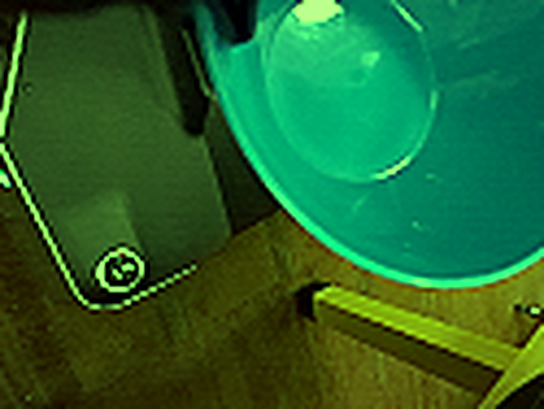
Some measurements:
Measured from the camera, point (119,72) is 46.9 cm away.
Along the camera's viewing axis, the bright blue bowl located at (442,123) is 19.1 cm out.
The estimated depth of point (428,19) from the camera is 17.8 cm.
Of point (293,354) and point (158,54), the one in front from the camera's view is point (158,54).
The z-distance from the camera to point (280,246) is 104.0 cm.
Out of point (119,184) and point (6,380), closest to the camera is point (119,184).
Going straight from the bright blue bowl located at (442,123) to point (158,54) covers 40.0 cm.
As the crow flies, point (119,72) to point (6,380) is 58.0 cm.
